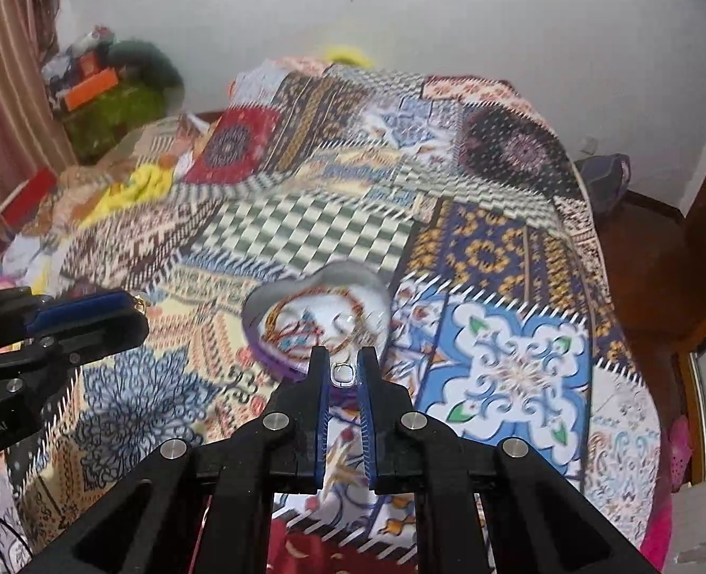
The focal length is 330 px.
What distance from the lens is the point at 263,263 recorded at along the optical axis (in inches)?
10.82

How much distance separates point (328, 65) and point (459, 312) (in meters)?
0.760

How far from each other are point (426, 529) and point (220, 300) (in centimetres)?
23.7

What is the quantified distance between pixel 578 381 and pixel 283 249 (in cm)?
27.2

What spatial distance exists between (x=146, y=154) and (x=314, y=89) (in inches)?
26.23

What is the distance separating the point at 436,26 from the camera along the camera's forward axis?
1.004m

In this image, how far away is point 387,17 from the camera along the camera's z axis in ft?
3.327

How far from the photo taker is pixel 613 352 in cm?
21.7

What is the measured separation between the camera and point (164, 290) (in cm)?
27.0

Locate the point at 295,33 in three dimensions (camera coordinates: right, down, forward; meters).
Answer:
(-0.241, -1.122, 1.119)

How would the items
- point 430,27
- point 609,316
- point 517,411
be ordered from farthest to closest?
1. point 430,27
2. point 609,316
3. point 517,411

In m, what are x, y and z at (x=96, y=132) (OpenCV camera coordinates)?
(-1.262, -0.757, 1.116)

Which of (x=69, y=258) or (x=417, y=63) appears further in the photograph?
(x=417, y=63)

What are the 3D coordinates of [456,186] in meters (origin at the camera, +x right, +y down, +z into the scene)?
(0.152, -0.144, 0.444)

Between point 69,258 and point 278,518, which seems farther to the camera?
point 69,258

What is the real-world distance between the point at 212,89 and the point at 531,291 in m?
1.753

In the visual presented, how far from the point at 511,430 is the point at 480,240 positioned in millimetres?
188

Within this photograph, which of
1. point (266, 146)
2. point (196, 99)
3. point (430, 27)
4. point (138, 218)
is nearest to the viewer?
point (138, 218)

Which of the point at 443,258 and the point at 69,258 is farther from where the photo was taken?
the point at 69,258

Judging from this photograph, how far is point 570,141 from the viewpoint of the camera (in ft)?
4.052

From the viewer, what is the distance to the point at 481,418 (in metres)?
0.187

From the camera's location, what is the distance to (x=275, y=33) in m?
1.123

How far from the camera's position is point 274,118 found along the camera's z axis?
22.85 inches
